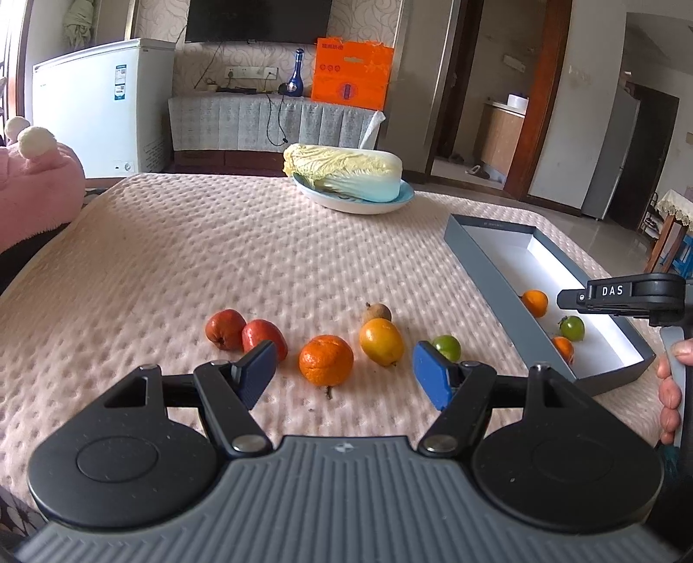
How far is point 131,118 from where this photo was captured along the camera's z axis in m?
1.28

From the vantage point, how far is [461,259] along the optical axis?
0.41 metres

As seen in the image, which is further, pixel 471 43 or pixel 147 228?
pixel 471 43

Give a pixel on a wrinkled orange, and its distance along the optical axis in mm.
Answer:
[326, 360], 214 mm

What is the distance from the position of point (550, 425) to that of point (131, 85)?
187.6 centimetres

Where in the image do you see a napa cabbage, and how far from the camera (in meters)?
(347, 171), 0.488 meters

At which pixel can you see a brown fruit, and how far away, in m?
(378, 311), 0.274 m

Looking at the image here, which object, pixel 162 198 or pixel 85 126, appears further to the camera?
pixel 85 126

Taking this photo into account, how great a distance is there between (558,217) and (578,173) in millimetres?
515

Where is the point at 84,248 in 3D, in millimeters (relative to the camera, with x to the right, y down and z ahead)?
(-324, -28, 303)

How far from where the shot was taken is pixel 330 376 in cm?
21.5

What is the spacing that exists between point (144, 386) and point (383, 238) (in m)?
0.38

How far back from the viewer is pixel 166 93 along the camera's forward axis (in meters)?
1.57

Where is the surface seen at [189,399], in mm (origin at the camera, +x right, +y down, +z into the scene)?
(-46, 38, 82)

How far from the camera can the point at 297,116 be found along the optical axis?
1.62m

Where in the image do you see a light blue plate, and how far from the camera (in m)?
(347,204), 0.455 m

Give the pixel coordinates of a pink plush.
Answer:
(39, 173)

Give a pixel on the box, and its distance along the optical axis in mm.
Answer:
(490, 269), 339 mm

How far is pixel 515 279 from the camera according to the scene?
394 mm

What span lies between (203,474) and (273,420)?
16.2 centimetres

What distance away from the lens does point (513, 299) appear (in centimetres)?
29.4

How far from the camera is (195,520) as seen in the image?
0.04m
